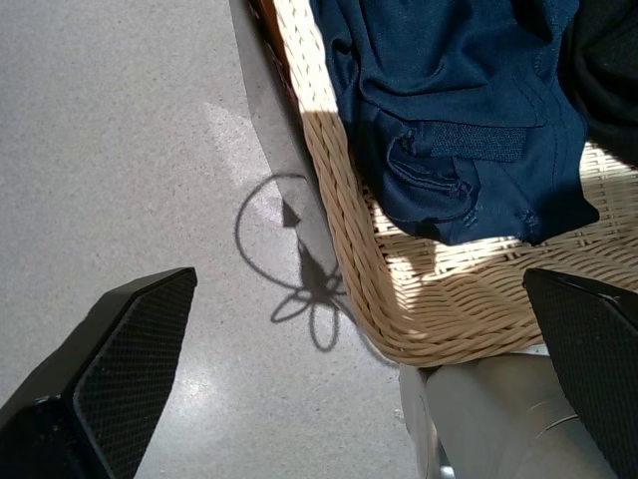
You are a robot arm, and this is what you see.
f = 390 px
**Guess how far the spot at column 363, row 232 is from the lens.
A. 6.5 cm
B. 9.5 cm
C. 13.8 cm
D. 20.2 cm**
D.

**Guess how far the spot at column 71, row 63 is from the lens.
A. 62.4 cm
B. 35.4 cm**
A.

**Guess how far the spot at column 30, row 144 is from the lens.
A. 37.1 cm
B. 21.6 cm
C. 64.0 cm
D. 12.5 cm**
C.

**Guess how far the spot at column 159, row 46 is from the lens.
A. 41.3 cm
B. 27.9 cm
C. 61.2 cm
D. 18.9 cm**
C.

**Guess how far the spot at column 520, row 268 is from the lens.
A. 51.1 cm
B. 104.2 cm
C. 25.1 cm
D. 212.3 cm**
C.

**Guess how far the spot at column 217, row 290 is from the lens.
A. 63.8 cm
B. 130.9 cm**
A.

